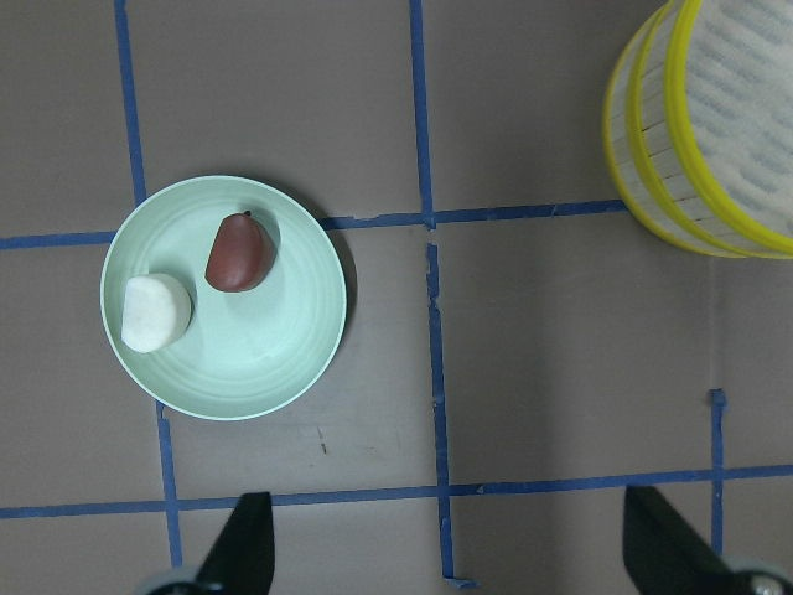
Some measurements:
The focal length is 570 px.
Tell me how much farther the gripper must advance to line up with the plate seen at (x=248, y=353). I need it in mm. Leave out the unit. 330
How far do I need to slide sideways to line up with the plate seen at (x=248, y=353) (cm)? 14.5 left
